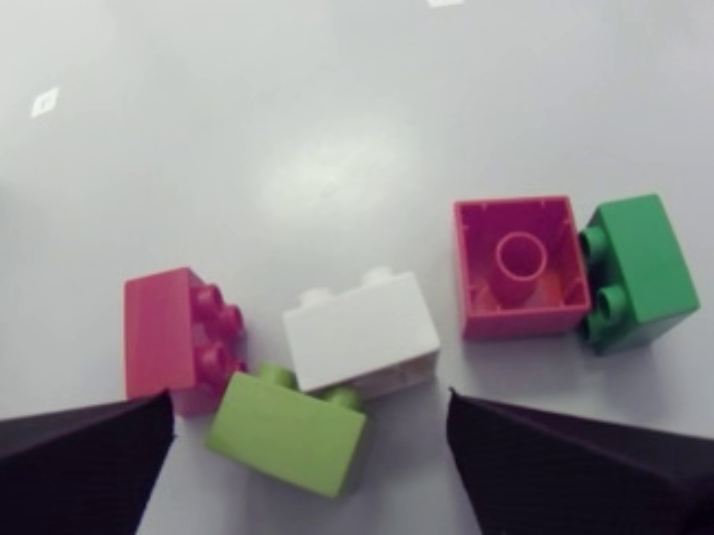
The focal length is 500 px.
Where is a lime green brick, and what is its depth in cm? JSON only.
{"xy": [286, 429], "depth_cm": 10.3}
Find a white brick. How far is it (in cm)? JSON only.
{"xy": [363, 334], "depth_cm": 10.8}
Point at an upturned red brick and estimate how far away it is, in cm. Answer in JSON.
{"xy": [518, 266], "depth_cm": 12.4}
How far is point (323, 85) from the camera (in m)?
0.179
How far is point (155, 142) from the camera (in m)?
0.186
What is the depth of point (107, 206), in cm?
17.9
